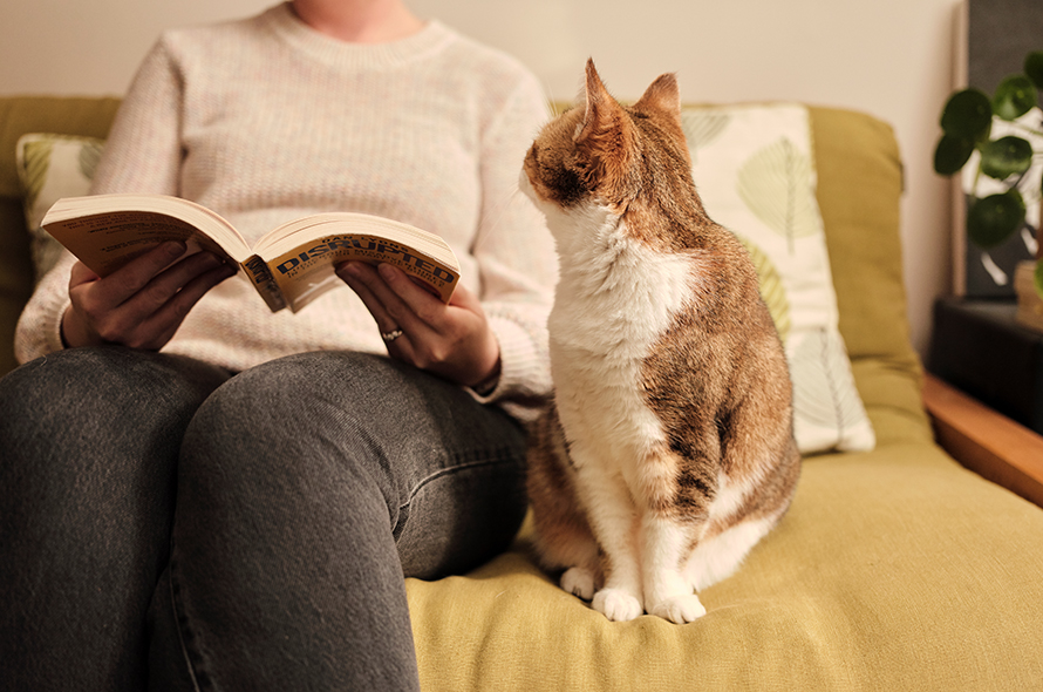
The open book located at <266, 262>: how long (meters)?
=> 0.235
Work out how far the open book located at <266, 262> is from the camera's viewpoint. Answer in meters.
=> 0.449
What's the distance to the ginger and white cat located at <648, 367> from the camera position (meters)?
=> 0.475
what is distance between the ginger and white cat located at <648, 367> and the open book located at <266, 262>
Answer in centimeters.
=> 22.3
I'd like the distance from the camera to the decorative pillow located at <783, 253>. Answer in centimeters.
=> 80.4
